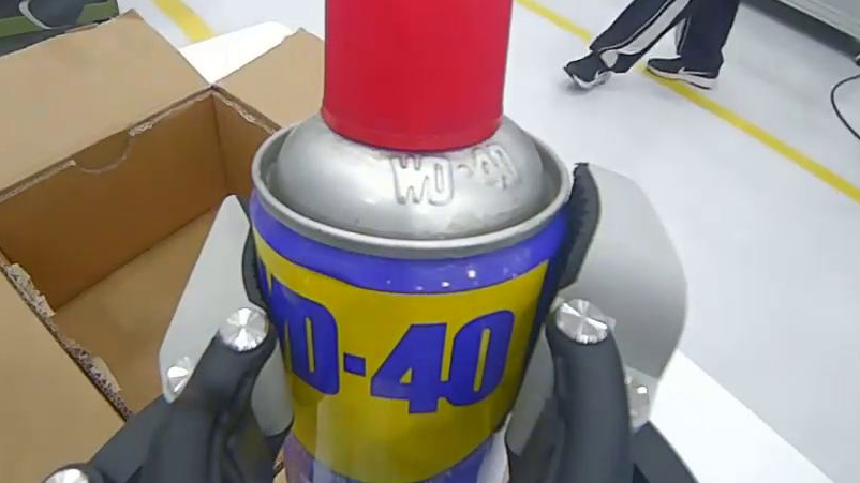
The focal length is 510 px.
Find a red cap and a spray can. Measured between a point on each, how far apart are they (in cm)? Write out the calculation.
Red cap: at (416, 43), depth ~ 8.2 cm
Spray can: at (406, 220), depth ~ 8.5 cm
Difference across the image ~ 2.8 cm
Depth difference = 8.5 - 8.2 = 0.3 cm
Distance = sqrt(difference across the image**2 + depth difference**2) = sqrt(2.8**2 + 0.3**2) = 2.8 cm
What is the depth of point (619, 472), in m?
0.068
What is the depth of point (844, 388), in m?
1.243
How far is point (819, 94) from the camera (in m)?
2.283
